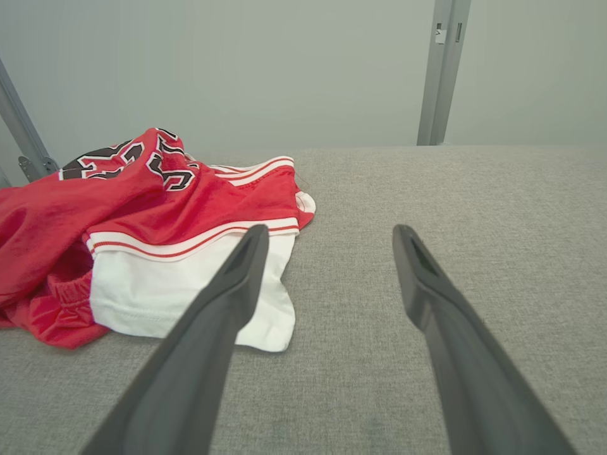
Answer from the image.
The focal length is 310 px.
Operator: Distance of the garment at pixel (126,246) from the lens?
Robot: 21.9 cm
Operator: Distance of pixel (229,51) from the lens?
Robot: 64.8 cm
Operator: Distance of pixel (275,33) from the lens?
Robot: 62.1 cm
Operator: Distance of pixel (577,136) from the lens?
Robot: 69.1 cm
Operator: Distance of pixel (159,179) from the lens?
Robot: 26.8 cm
